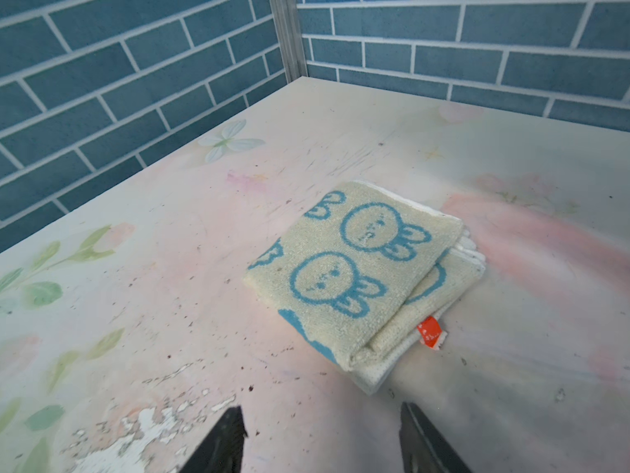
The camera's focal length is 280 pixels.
fingers to the towel at (372,262) how far
[millimeters]
Answer: 121 mm
